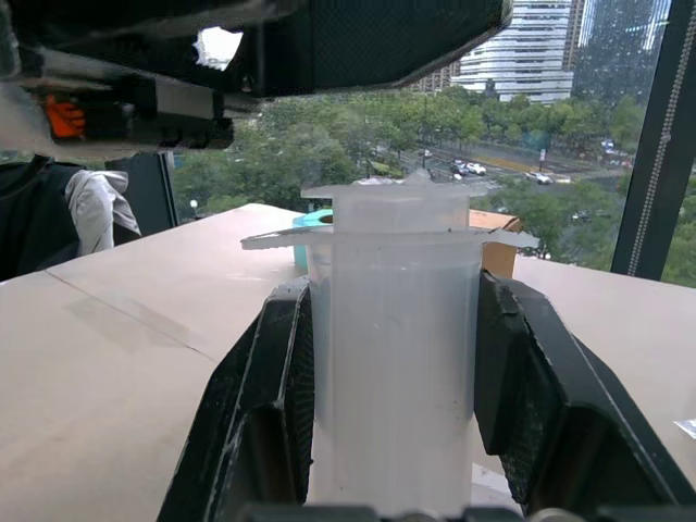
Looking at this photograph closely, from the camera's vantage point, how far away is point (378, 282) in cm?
8.0

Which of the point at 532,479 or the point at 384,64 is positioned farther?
the point at 384,64

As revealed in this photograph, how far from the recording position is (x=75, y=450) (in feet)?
0.835

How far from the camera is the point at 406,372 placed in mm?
82

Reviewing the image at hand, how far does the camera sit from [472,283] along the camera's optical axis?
83mm

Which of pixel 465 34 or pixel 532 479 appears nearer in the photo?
pixel 532 479

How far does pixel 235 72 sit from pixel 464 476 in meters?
0.110

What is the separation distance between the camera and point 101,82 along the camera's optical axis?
0.278ft

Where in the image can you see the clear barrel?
[397, 360]

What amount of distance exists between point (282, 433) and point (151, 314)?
38.8cm

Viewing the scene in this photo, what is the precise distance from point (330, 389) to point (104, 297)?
0.436 m

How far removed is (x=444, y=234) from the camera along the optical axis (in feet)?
0.260

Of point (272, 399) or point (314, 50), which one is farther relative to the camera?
point (314, 50)

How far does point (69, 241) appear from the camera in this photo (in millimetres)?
773

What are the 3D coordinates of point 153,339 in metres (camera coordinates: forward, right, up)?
(0.369, -0.161, -0.068)

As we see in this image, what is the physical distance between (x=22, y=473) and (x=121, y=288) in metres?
0.246

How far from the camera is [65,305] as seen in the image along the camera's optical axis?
0.440 m

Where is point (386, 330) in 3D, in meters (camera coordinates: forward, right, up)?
(0.081, 0.009, -0.013)
